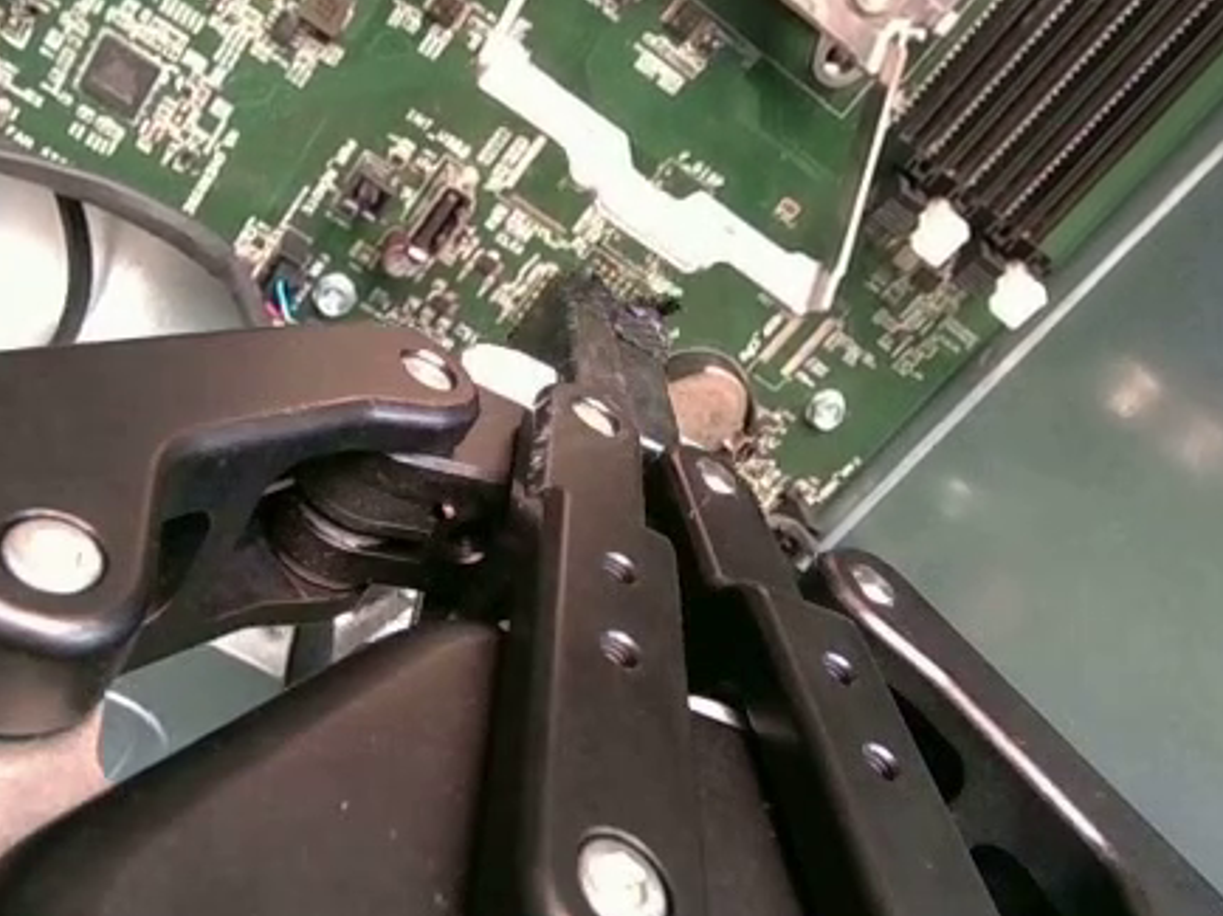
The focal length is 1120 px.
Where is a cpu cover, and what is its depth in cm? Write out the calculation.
Position in the image: (618, 173)
Edges: (488, 37), (797, 314)
Apparent span = sqrt((797 - 488)^2 + (314 - 37)^2) = 415 px
True span ≈ 7.9 cm
Distance from the camera = focal length * true span / apparent span = 1120 * 7.9 / 415 = 21.3 cm
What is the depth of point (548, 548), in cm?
9.4
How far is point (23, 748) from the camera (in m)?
0.068
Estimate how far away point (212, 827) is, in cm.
6.1
